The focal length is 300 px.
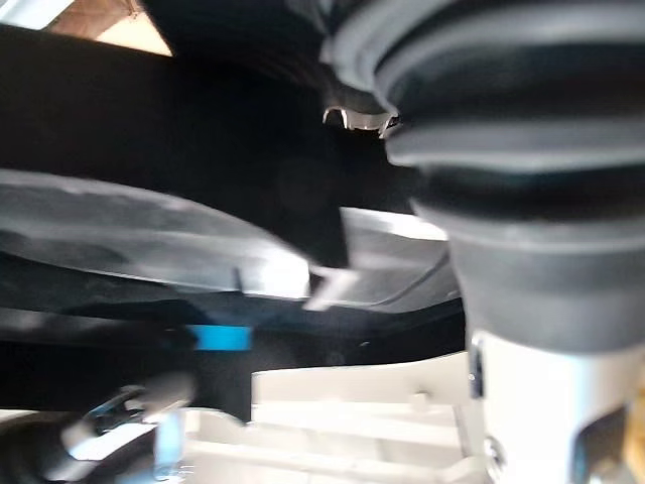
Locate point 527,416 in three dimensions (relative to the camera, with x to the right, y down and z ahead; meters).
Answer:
(0.051, 0.043, 0.078)

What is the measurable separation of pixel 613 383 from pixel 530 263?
0.036 m

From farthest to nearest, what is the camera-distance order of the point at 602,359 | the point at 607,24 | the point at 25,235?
1. the point at 25,235
2. the point at 602,359
3. the point at 607,24

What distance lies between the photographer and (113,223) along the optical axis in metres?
0.177

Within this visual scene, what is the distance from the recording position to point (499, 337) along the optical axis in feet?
0.257

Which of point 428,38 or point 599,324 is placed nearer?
point 599,324

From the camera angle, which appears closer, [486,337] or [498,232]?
[498,232]

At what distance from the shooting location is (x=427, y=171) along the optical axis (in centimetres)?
7.3

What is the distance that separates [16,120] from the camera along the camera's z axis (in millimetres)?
101

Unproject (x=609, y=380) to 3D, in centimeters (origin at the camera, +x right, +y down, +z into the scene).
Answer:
(6.2, 2.9, 6.6)

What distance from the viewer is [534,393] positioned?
0.244 ft

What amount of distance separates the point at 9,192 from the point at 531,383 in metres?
0.276

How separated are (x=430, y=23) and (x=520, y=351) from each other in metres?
0.090

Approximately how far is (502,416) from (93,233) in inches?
8.91

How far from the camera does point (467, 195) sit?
0.214 feet

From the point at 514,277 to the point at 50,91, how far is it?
0.597ft

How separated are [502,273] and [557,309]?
0.012 metres

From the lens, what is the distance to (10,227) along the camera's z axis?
0.582 ft

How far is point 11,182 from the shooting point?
139 millimetres

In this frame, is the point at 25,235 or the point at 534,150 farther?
the point at 25,235

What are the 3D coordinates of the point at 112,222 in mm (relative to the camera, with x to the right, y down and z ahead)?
(-127, -17, 176)

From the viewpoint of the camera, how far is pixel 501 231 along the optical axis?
6.0cm

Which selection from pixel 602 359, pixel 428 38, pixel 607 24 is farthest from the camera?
pixel 428 38
